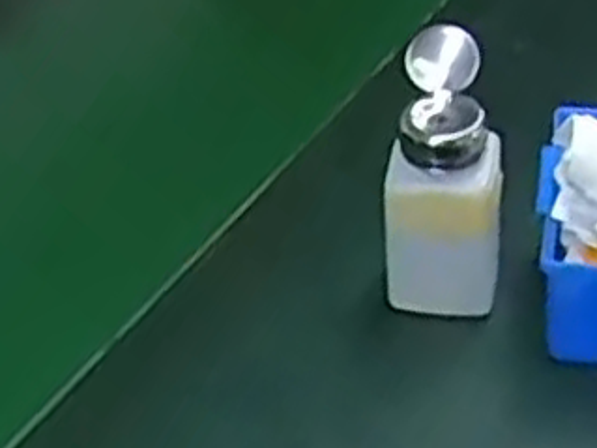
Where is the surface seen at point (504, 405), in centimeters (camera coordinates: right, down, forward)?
(9.3, 8.2, 55.2)

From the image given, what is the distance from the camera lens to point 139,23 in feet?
7.087

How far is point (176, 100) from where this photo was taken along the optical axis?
2245 millimetres

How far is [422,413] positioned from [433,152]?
0.383 ft

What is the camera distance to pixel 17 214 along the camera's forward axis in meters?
2.531

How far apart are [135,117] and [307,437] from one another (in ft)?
5.931

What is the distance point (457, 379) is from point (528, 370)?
0.111ft

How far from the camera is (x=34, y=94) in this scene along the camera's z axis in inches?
92.48

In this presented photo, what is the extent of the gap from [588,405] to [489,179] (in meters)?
0.112

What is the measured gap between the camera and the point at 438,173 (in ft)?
1.787

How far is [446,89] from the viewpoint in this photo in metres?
0.552

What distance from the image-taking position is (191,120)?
2289 millimetres

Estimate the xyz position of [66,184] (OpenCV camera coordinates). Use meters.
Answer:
(-0.448, -0.078, 2.470)

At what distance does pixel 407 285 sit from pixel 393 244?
0.077 ft

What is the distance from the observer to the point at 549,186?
1.872 ft

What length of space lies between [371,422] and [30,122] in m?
1.921

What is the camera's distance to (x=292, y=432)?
22.34 inches

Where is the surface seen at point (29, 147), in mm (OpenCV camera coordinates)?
(-513, -149, 2436)
